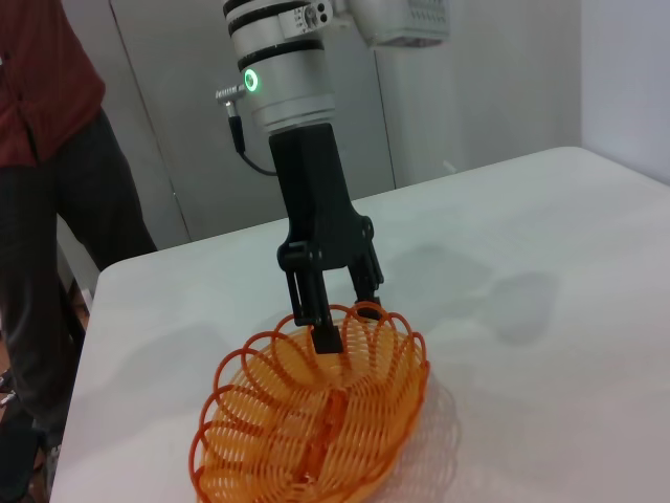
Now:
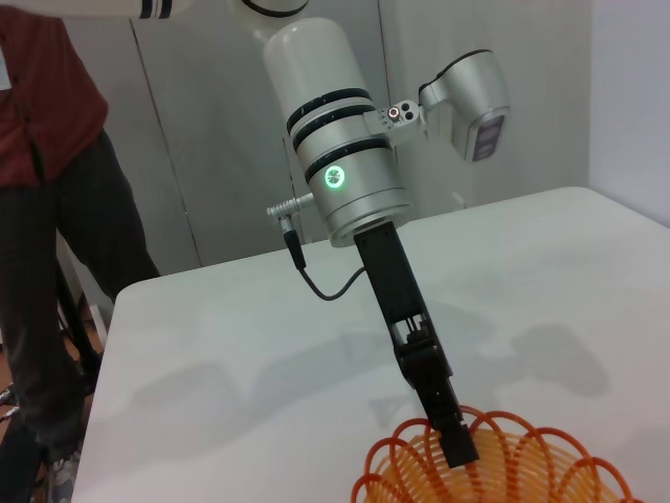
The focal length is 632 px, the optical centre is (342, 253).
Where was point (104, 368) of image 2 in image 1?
[90, 345]
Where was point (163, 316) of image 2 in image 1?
[150, 292]
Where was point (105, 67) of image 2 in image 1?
[84, 45]
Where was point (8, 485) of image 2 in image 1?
[7, 472]
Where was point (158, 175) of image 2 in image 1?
[144, 154]
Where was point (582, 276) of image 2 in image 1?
[577, 234]
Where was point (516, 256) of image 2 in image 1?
[509, 217]
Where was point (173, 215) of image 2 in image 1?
[161, 195]
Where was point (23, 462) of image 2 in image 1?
[21, 448]
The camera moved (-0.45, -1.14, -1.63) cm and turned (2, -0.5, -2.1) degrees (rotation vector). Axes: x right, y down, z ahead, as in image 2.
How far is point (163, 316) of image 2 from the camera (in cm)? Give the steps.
Same point in image 1: (150, 292)
Lens distortion: small
With the camera's turn undone = (150, 292) rotated by (-2, 0.5, 2.1) degrees = (154, 307)
Parallax in x = 154 − 163 = -9 px, too small to triangulate
Depth ≈ 64.7 cm
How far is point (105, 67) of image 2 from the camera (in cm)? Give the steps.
Same point in image 1: (84, 45)
Lens distortion: small
With the camera's turn undone = (84, 45) rotated by (-2, 0.5, 2.1) degrees = (100, 61)
Parallax in y = 61 − 67 = -6 px, too small to triangulate
Depth ≈ 157.7 cm
